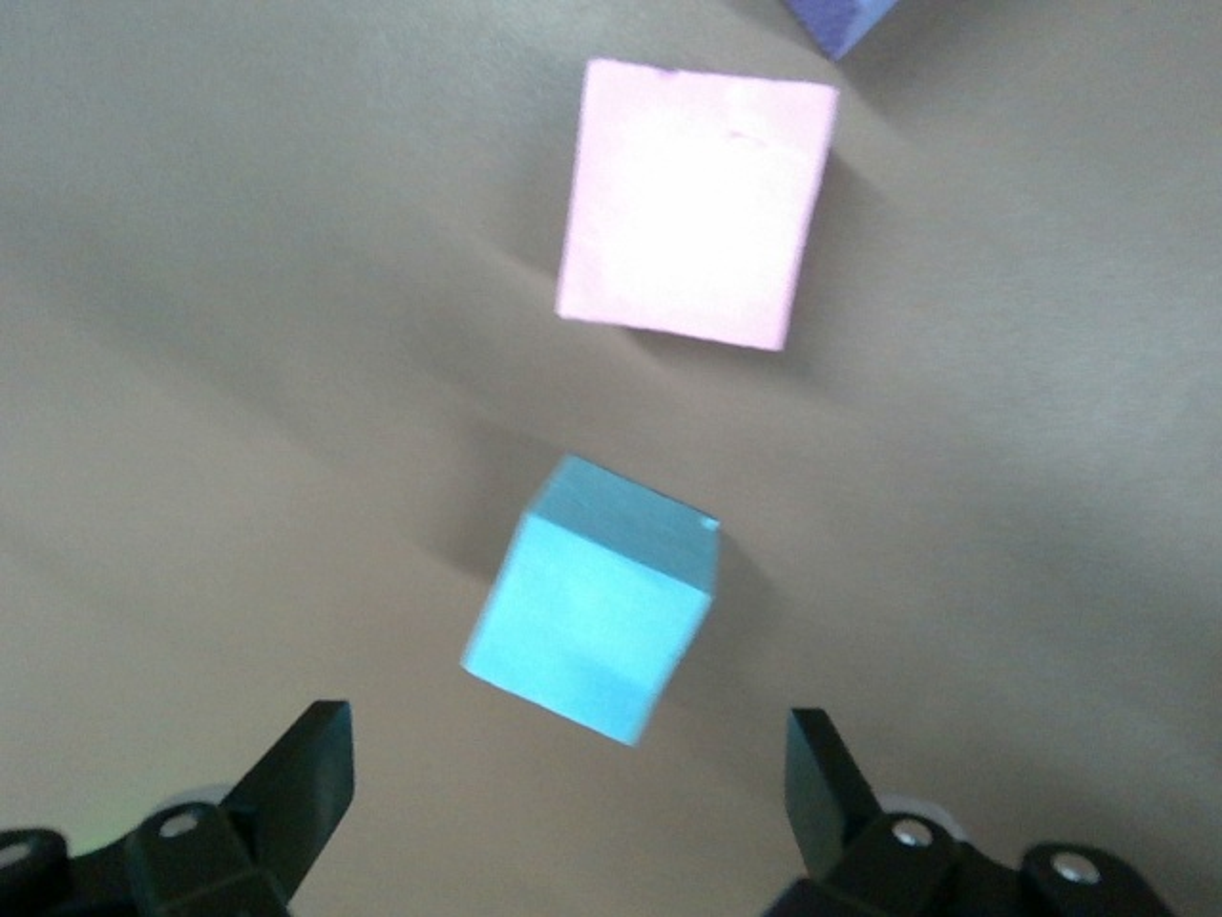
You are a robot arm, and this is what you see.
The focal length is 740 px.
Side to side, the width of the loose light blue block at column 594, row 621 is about 0.060m.
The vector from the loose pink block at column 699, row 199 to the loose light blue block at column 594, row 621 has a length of 0.122m.
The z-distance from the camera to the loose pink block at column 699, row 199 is 0.182m.
